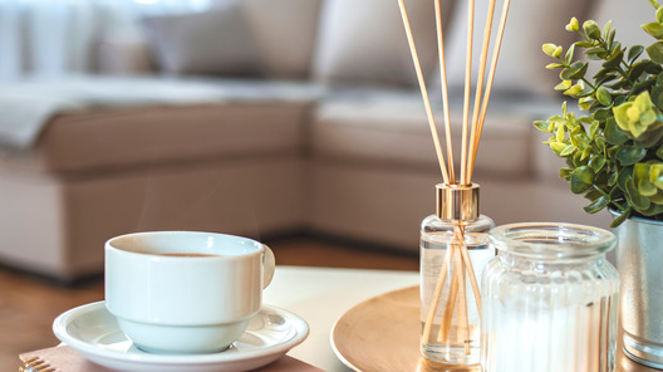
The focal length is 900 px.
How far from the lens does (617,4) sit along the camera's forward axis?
96.0 inches

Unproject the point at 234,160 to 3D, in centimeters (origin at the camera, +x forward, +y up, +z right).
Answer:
(250, 7, -27)

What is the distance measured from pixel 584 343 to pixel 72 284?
1690 millimetres

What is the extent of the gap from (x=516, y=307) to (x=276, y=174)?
201 cm

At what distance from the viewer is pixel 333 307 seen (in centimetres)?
95

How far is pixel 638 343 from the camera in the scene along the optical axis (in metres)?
0.69

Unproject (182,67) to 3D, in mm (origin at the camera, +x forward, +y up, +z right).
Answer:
(3186, 413, -518)

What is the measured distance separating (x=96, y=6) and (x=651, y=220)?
3.39 metres

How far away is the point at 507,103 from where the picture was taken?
250 cm

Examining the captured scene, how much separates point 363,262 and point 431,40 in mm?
893

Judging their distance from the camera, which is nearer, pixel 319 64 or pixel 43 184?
pixel 43 184

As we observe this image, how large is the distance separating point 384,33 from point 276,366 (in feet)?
8.01

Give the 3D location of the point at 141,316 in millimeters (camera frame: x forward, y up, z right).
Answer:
(621, -89, -130)

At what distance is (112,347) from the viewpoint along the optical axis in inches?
27.0

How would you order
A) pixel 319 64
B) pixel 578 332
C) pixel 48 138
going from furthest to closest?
pixel 319 64 → pixel 48 138 → pixel 578 332

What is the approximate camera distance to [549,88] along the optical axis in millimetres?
2475

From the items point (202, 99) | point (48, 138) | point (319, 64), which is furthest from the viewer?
point (319, 64)

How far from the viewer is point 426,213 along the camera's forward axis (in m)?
2.32

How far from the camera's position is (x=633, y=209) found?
2.22 ft

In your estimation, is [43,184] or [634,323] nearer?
[634,323]

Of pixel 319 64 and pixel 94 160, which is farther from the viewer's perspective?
pixel 319 64

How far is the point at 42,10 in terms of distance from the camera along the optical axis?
3606 mm

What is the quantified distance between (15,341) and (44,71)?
2.13 m
